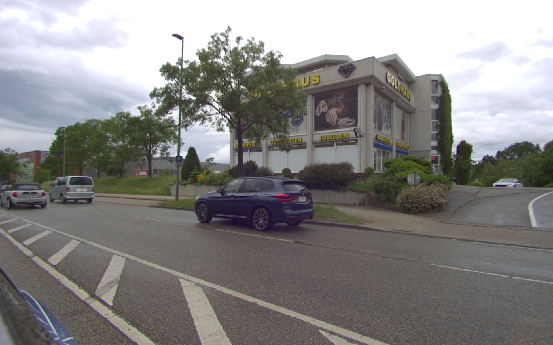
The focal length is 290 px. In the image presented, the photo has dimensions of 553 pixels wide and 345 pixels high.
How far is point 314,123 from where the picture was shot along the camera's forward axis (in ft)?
85.1

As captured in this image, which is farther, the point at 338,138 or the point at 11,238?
the point at 338,138

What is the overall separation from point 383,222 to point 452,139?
30.7m

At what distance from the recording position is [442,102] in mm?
31341

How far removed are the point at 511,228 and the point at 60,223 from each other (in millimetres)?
14695

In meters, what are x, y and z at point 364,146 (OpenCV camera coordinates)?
(7.29, -1.93, 22.73)

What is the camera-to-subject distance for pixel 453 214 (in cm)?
1086

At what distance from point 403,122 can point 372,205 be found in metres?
18.7

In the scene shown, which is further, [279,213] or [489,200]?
[489,200]

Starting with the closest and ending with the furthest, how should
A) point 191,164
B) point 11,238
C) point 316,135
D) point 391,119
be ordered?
point 11,238
point 316,135
point 391,119
point 191,164

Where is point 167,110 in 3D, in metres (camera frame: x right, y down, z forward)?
(-4.84, -2.75, 13.27)

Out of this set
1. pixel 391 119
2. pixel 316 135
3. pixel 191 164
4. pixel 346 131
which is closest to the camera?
pixel 346 131

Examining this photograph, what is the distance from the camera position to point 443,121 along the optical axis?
1231 inches

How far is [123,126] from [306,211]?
34906mm

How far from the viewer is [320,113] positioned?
1000 inches

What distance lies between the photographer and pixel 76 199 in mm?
19426

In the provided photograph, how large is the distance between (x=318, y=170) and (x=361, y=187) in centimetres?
292

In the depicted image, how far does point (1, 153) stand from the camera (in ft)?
192

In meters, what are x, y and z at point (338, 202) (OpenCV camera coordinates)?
(1.89, 0.85, 8.15)

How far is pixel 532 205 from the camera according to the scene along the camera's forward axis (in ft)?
37.7

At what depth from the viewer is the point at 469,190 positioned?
16429 mm

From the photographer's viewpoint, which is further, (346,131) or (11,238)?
(346,131)

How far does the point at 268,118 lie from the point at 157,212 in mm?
7510
